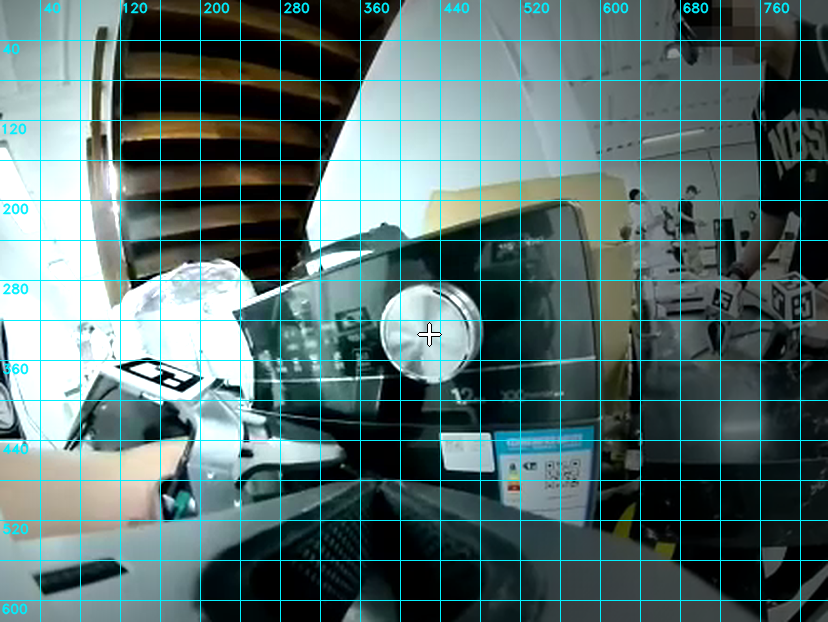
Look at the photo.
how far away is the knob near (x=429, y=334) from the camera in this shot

About 6.8 in

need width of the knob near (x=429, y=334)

About 2.6 in

